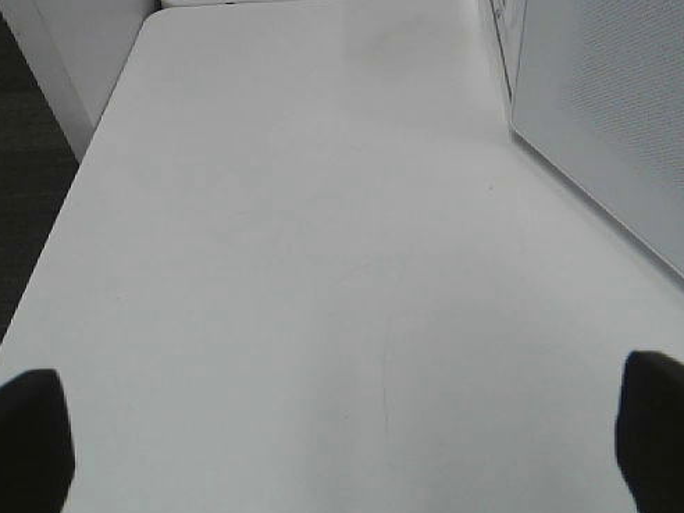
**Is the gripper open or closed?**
Wide open

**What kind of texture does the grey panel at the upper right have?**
It has a fine pattern of small dots, like a mesh or perforated surface.

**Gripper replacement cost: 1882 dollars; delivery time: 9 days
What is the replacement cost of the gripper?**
The gripper replacement cost is 1882 dollars.

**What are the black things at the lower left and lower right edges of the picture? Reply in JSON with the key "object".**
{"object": "gripper fingers"}

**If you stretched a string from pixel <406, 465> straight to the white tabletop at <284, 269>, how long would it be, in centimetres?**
That's roughly 16.0 centimetres.

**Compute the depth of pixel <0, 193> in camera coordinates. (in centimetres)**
Looks like 162.8 centimetres.

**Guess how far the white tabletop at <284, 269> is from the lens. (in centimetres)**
I'd say 47.2 centimetres.

